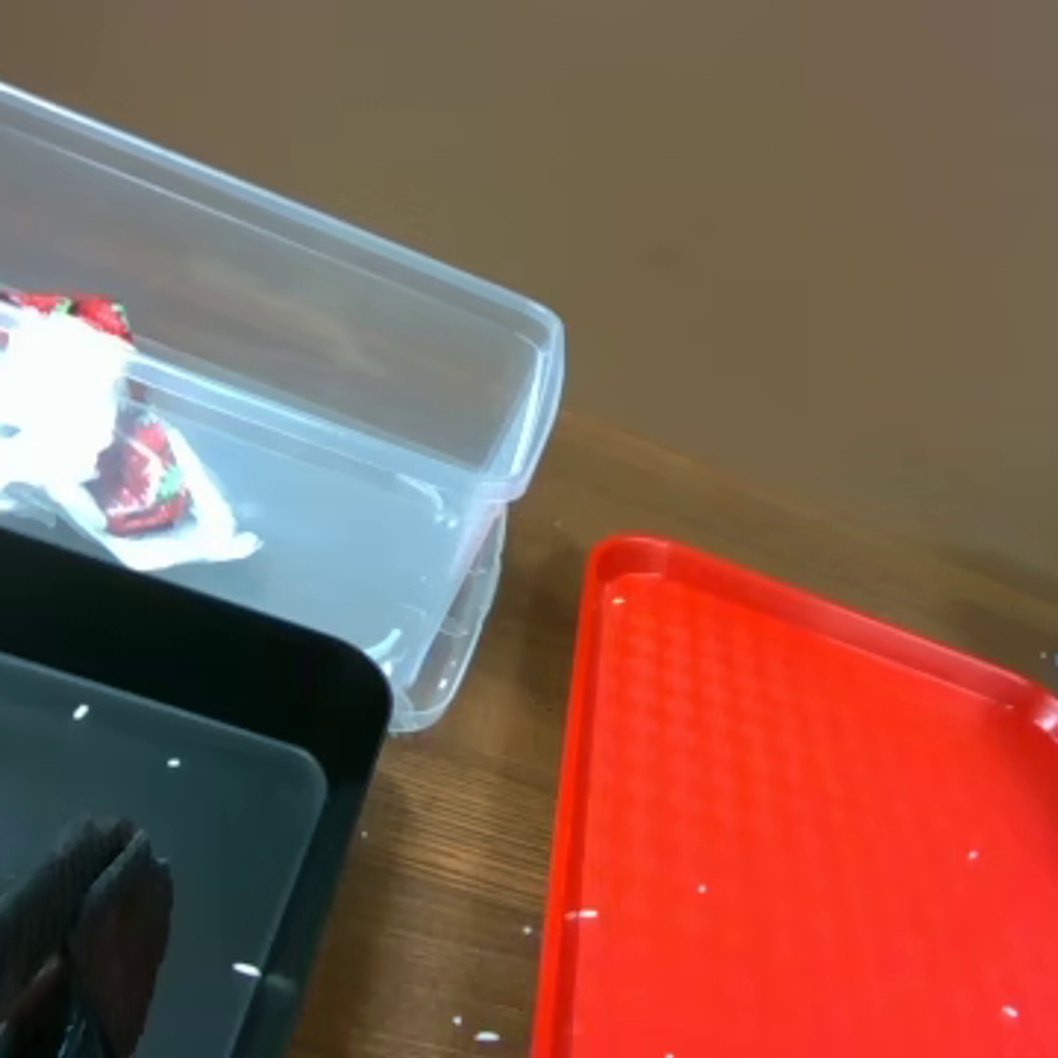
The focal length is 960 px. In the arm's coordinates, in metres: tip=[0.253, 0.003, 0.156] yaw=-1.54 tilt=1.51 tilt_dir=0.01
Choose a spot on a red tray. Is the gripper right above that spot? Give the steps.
Red tray: pixel (839, 789)
Spot straight below the gripper: below the image
Offset right in the image ≈ 0.169 m
Offset up in the image ≈ 0.228 m
Image right, in the arm's axes = (cos(yaw), sin(yaw)) = (cos(-1.54), sin(-1.54)) = (0.031, -1.000)
Image up, in the arm's axes = (-sin(yaw), cos(yaw)) = (1.000, 0.031)
Move = offset right · image right + offset up · image up = 0.169 · (0.031, -1.000) + 0.228 · (1.000, 0.031) = (0.233, -0.162) m
Goal = tip + move = (0.253, 0.003) + (0.233, -0.162) = (0.486, -0.159) m
Distance to move = √(0.233² + (-0.162)²) = 0.284 m
Lined up (within 0.02 m)? 0.284 ≥ 0.02, so no
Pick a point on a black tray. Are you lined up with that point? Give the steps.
Black tray: pixel (113, 636)
Spot straight below the gripper: below the image
Offset right in the image ≈ -0.105 m
Offset up in the image ≈ 0.167 m
Image right, in the arm's axes = (cos(yaw), sin(yaw)) = (cos(-1.54), sin(-1.54)) = (0.031, -1.000)
Image up, in the arm's axes = (-sin(yaw), cos(yaw)) = (1.000, 0.031)
Move = offset right · image right + offset up · image up = -0.105 · (0.031, -1.000) + 0.167 · (1.000, 0.031) = (0.164, 0.110) m
Goal = tip + move = (0.253, 0.003) + (0.164, 0.110) = (0.417, 0.113) m
Distance to move = √(0.164² + 0.110²) = 0.197 m
Lined up (within 0.02 m)? 0.197 ≥ 0.02, so no
